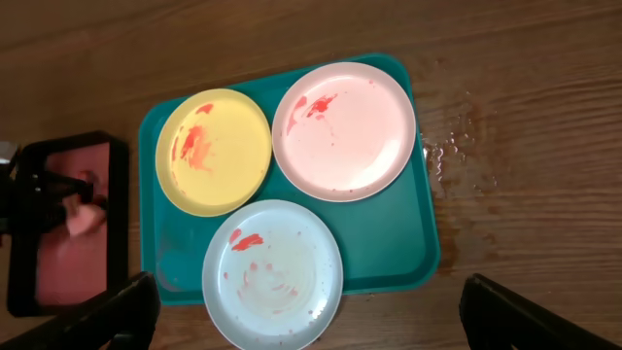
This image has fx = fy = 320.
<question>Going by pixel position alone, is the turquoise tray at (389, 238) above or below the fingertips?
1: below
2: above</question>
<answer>2</answer>
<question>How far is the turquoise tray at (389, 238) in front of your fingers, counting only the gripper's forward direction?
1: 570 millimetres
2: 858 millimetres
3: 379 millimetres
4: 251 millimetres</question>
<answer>4</answer>
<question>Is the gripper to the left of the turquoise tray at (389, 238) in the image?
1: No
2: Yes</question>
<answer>2</answer>
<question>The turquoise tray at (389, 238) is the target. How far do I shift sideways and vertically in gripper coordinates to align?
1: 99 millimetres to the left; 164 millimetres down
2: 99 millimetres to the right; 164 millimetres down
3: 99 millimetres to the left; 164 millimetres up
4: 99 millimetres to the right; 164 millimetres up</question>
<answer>2</answer>
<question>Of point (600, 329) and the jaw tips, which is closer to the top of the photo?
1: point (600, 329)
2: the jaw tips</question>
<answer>2</answer>
